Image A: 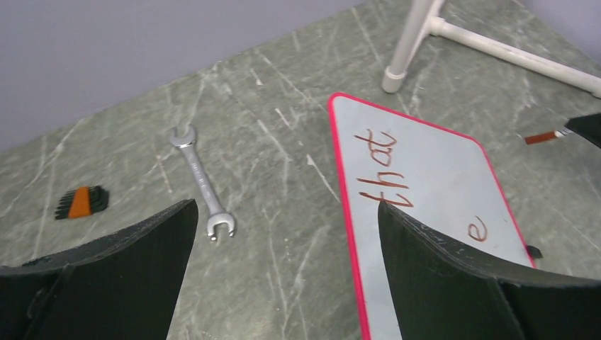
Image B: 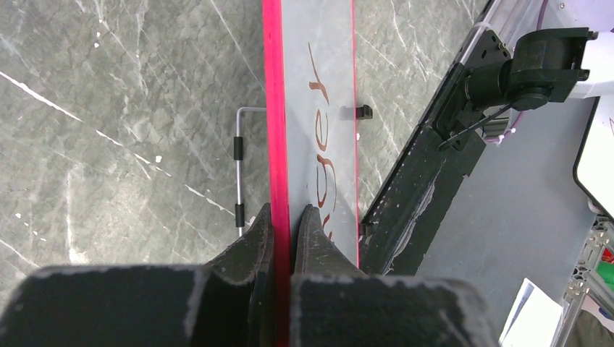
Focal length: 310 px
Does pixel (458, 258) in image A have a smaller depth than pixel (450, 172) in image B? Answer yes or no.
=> yes
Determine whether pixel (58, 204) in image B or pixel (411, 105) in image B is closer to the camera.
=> pixel (58, 204) in image B
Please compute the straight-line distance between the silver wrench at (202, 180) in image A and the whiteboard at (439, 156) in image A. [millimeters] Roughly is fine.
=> 361mm
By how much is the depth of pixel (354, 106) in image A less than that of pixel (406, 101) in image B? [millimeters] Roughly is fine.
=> 64mm
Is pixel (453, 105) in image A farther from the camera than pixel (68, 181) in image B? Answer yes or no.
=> yes
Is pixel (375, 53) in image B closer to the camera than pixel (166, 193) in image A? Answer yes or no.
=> yes
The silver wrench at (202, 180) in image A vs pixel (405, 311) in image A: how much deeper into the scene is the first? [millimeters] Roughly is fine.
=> 382mm
